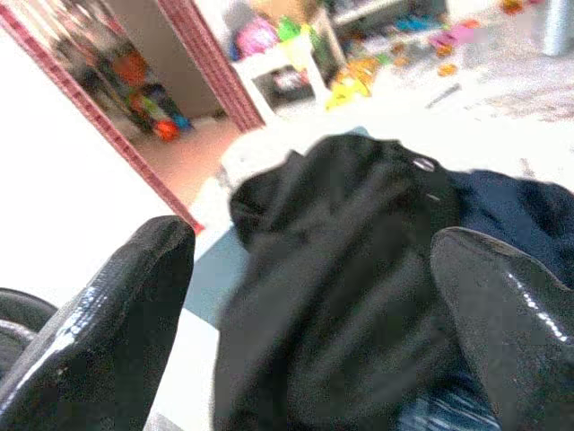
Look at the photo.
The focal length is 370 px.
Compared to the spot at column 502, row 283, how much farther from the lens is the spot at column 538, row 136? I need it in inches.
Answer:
With the spot at column 502, row 283 set to zero depth, the spot at column 538, row 136 sits at 42.5 inches.
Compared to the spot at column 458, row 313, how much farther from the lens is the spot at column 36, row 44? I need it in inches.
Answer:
With the spot at column 458, row 313 set to zero depth, the spot at column 36, row 44 sits at 42.2 inches.
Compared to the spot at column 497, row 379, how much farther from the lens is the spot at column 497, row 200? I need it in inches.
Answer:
With the spot at column 497, row 379 set to zero depth, the spot at column 497, row 200 sits at 9.7 inches.
